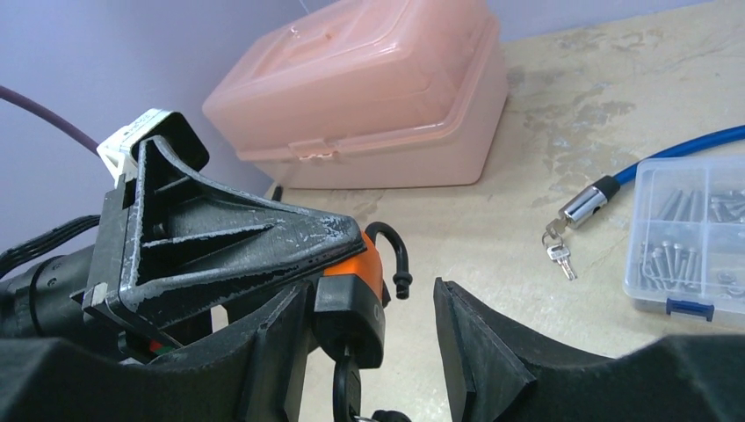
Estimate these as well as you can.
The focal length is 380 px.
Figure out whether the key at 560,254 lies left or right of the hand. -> right
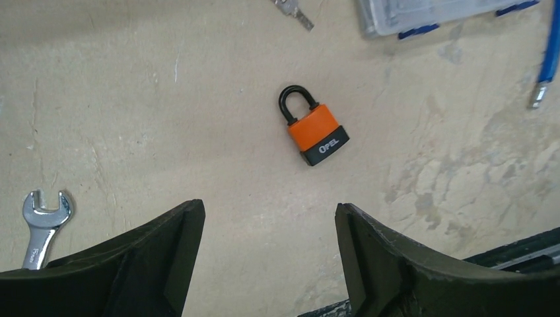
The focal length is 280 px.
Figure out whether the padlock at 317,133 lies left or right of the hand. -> right
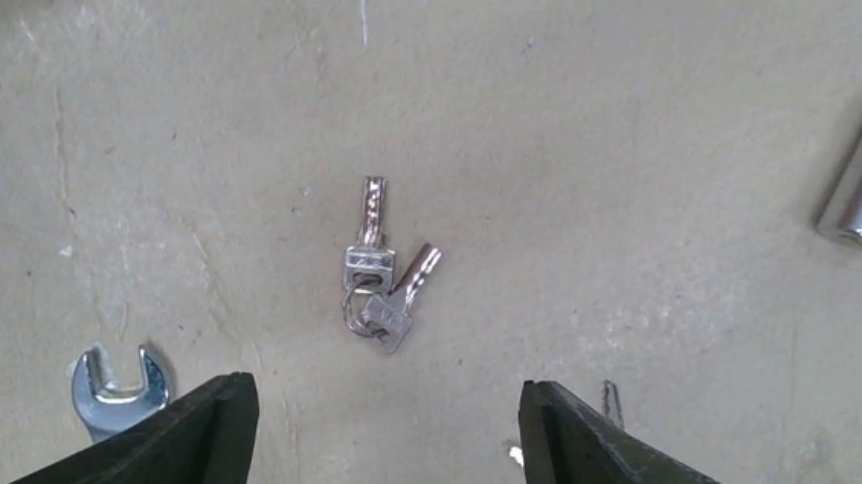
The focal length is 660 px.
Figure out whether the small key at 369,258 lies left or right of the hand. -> left
